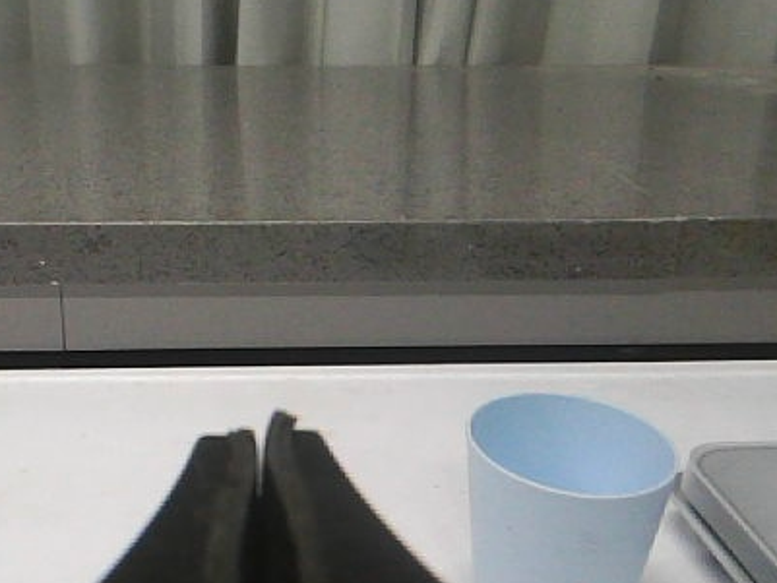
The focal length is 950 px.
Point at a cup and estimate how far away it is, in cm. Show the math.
Position in the image: (566, 521)
Opposite edges: (471, 527), (657, 527)
Size in the image = 657 − 471 = 186 px
Physical size ≈ 6.7 cm
Distance from the camera = focal length × physical size / size in the image = 950 × 6.7 / 186 = 34.2 cm
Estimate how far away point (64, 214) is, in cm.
57.1
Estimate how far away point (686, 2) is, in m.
1.026
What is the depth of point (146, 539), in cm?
9.2
